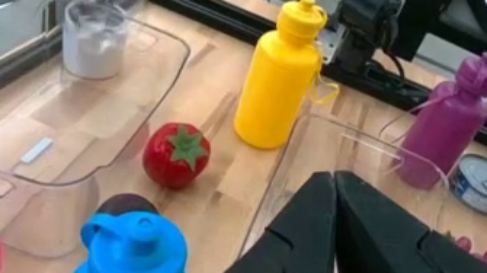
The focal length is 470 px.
Input: Would a coin placed midway between the cap seen at x=303, y=16 and the blue bottle seen at x=134, y=241 be on the left of the blue bottle seen at x=134, y=241 in the photo?
Output: no
Input: If this photo were rotated a full 360 degrees, would the cap seen at x=303, y=16 end up to the right or left of the blue bottle seen at x=134, y=241?
Output: right
